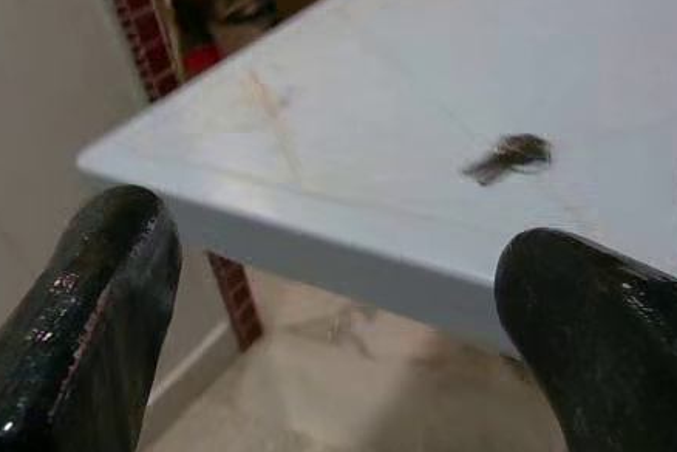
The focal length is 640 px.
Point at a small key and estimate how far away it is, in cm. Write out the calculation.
Pixel: (515, 152)
Edges: (464, 172), (545, 142)
Apparent span = √((545 − 464)² + (172 − 142)²) = 86 px
Actual span ≈ 5.0 cm
Distance from the camera = focal length × actual span / apparent span = 640 × 5.0 / 86 = 37.2 cm
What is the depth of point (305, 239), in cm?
34.9
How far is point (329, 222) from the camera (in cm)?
34.8
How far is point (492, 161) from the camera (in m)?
0.359
